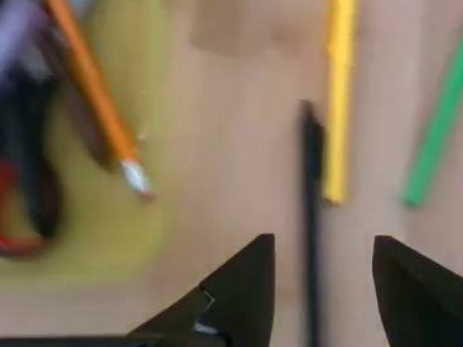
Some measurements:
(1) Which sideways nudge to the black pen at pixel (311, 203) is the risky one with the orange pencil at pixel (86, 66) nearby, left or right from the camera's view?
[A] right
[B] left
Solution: [B]
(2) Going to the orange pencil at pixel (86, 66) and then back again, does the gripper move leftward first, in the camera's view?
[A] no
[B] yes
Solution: [B]
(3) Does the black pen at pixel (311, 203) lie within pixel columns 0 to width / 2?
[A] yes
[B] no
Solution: [B]
